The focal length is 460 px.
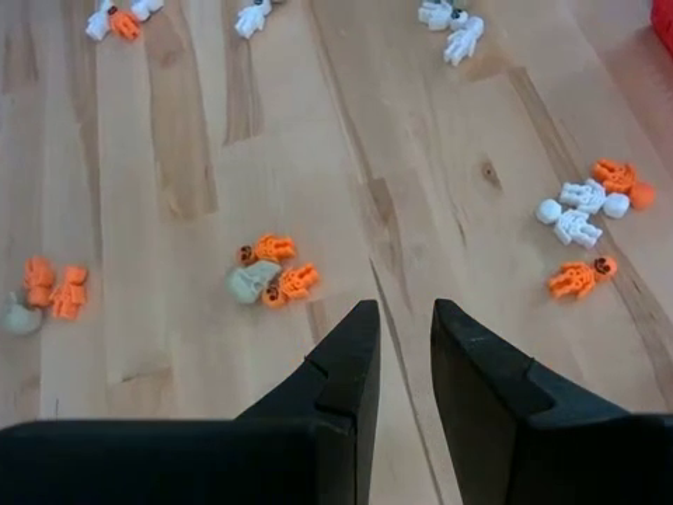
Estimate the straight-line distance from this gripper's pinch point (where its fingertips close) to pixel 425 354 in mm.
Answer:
143

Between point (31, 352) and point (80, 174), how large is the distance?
13.1 cm

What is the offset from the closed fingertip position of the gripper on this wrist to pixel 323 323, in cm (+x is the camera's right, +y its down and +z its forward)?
(-2.6, 2.3, 15.6)

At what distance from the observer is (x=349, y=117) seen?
308mm

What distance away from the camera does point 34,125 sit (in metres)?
0.384

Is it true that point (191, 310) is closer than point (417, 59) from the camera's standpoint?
Yes

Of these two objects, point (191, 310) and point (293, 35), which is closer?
point (191, 310)

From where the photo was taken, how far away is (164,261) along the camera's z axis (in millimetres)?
306

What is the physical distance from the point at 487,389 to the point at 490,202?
21.1 centimetres

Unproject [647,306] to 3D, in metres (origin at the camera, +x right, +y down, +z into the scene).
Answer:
(0.160, 0.028, 0.222)

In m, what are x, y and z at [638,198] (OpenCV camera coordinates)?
(0.162, -0.029, 0.232)

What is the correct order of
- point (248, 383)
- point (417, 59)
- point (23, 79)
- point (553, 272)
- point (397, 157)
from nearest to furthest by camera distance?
point (553, 272), point (248, 383), point (397, 157), point (417, 59), point (23, 79)

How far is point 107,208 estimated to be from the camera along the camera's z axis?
0.334 metres

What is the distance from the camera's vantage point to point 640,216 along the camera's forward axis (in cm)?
23.7

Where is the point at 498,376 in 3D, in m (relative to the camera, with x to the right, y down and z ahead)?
(0.025, 0.019, 0.069)

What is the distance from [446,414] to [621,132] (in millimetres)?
243

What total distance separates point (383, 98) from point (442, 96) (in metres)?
0.039

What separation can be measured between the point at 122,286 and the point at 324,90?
0.622 feet

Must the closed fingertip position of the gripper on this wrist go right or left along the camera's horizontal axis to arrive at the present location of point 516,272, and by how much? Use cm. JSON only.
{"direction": "right", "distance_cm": 8.1}

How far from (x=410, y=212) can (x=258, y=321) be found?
4.38 inches

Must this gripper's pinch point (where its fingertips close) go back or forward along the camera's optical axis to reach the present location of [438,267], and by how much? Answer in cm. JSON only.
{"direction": "forward", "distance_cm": 14.9}

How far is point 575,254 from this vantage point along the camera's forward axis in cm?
24.0

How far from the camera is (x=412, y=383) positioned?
24.0cm

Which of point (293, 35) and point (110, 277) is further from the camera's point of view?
point (293, 35)

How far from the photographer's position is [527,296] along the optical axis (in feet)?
0.784

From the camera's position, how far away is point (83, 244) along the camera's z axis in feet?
1.076

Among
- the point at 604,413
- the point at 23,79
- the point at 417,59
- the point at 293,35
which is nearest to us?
the point at 604,413
